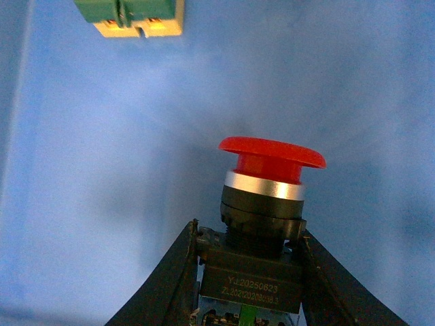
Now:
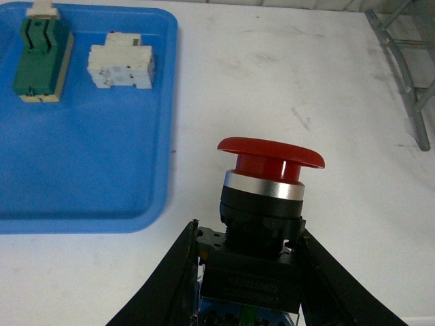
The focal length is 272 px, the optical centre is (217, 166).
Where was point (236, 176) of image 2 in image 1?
moved
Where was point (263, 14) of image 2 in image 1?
out of view
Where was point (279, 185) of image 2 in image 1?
moved
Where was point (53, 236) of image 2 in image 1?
out of view
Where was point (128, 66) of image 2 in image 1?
out of view
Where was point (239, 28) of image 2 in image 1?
out of view
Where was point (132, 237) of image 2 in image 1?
out of view
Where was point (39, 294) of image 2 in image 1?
out of view
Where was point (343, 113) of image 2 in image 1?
out of view
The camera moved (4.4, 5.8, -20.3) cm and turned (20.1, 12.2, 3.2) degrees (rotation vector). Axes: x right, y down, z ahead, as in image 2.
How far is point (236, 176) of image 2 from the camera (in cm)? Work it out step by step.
Same point in image 1: it moved, so can't triangulate
Depth ~ 8.9 cm
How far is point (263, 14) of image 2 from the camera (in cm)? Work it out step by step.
Same point in image 1: out of view, so can't triangulate
Depth ~ 46.3 cm
